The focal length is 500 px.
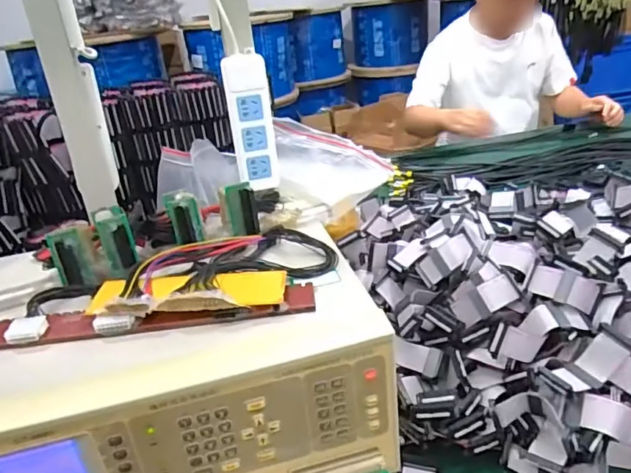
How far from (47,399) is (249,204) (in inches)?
11.14

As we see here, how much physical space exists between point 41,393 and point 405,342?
376 mm

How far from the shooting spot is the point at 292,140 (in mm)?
840

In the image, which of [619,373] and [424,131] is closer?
[619,373]

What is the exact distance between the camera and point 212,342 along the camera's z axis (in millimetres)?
464

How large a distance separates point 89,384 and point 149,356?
0.191 feet

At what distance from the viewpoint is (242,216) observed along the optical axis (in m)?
0.60

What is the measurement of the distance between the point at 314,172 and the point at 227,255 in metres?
0.30

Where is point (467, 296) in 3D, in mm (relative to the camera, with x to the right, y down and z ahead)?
(179, 70, 590)

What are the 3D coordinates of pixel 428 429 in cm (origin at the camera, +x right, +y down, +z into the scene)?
(11.2, 19.1, 49.7)

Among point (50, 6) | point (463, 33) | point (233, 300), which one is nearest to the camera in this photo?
point (233, 300)

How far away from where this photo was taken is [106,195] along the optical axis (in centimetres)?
75.0

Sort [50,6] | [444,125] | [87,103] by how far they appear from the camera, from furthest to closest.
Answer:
[444,125] → [87,103] → [50,6]

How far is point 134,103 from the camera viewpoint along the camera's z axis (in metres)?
0.93

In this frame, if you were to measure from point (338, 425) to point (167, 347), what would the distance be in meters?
0.17

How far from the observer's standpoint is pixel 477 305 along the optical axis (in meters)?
0.58

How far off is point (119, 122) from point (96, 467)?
67.5cm

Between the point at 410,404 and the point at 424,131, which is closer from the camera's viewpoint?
the point at 410,404

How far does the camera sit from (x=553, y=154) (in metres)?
1.27

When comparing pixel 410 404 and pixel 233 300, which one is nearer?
pixel 233 300

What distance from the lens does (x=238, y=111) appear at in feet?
2.22

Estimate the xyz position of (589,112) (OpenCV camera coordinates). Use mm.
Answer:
(821, -373, 1504)

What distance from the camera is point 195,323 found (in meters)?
0.46
